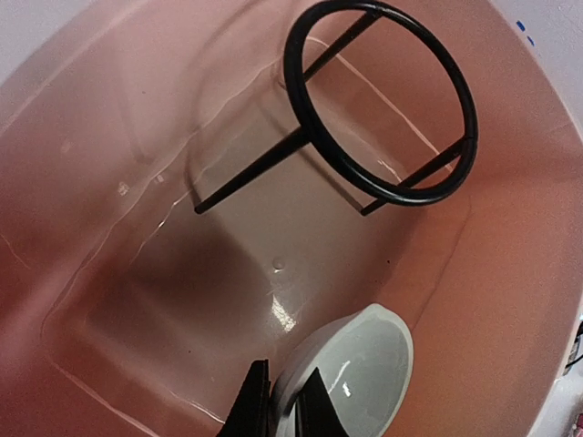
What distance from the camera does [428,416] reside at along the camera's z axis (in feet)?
0.426

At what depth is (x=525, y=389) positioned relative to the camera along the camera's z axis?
9.8 cm

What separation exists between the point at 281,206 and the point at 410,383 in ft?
0.474

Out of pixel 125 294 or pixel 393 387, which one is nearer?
pixel 393 387

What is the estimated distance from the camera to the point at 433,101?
0.173m

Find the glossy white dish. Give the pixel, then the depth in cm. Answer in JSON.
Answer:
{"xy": [360, 364], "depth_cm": 10.6}

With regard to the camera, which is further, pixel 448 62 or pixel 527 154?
pixel 527 154

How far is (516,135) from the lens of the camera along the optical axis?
0.480 ft

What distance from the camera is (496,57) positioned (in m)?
0.122

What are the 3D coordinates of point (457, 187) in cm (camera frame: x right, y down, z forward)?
(6.3, -0.9, 10.0)

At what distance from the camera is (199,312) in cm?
18.8

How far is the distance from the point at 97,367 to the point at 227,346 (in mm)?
87

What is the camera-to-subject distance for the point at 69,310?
0.156m

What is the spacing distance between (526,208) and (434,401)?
13.6cm

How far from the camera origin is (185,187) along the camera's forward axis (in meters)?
0.196

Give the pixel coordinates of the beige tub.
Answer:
(109, 118)

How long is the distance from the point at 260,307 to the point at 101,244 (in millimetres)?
112

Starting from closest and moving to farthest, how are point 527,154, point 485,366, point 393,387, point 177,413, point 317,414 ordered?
point 317,414 < point 393,387 < point 485,366 < point 527,154 < point 177,413

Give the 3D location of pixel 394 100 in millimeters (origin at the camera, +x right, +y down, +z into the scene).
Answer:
(77, -77, 193)
